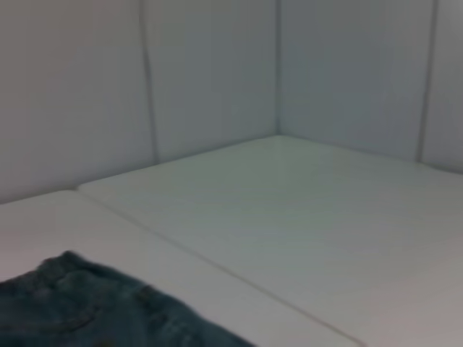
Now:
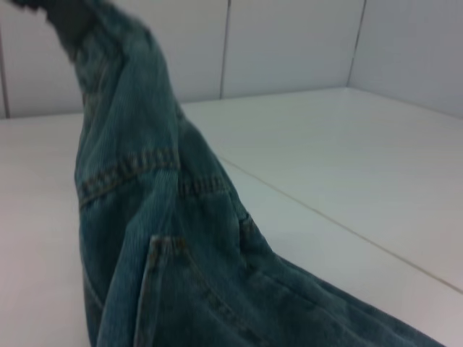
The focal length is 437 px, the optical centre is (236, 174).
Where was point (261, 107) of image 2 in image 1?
[195, 167]
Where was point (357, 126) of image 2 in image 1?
[281, 175]
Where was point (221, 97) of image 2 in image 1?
[157, 163]
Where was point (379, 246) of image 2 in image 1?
[274, 298]
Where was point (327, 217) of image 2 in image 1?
[233, 275]
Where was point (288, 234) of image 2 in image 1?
[194, 298]
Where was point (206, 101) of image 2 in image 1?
[143, 169]
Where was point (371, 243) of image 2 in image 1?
[268, 295]
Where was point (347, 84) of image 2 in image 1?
[277, 132]
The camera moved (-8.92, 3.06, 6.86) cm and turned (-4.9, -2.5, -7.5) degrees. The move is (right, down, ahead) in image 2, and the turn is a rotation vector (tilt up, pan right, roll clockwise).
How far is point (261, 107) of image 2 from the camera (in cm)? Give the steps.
Match in image 1: (195, 167)
Lens distortion: small
With the camera's turn undone = (195, 167) rotated by (4.9, 2.5, 7.5) degrees = (218, 126)
Disparity in x = 218 − 261 = -43 px
Pixels from centre = 218 − 236 = -18 px
Depth = (focal length × move right − pixels from centre × move ahead) / disparity = (437 × (-8.92) − (-18) × 6.86) / (-43) = (-3898.04 − (-123.48)) / (-43) = -3774.56 / (-43) = 87.8 cm
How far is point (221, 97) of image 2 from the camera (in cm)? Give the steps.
Match in image 1: (157, 163)
Lens distortion: small
With the camera's turn undone = (157, 163) rotated by (4.9, 2.5, 7.5) degrees = (181, 117)
Disparity in x = 181 − 221 = -40 px
Pixels from centre = 181 − 236 = -55 px
Depth = (focal length × move right − pixels from centre × move ahead) / disparity = (437 × (-8.92) − (-55) × 6.86) / (-40) = (-3898.04 − (-377.3)) / (-40) = -3520.74 / (-40) = 88.0 cm
